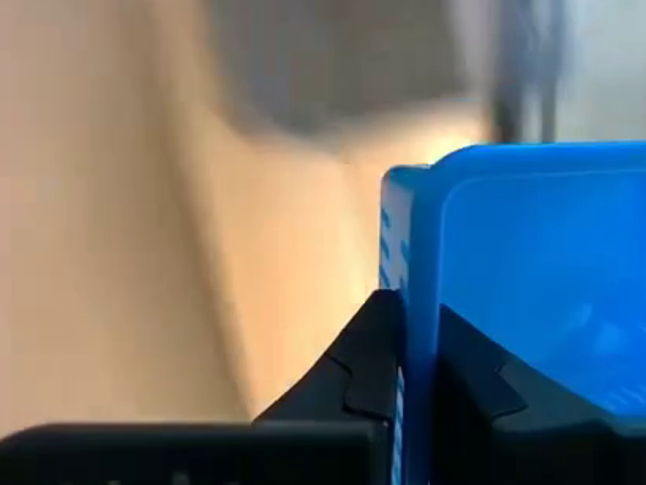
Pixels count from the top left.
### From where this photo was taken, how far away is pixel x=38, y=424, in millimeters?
~287 mm

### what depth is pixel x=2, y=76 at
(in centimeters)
~26.3 cm

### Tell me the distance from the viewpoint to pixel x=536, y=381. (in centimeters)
~6.5 cm

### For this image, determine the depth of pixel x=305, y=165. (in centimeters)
~29.3 cm

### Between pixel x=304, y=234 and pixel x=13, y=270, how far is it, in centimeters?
~15.0 cm

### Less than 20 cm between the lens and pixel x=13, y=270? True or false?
False

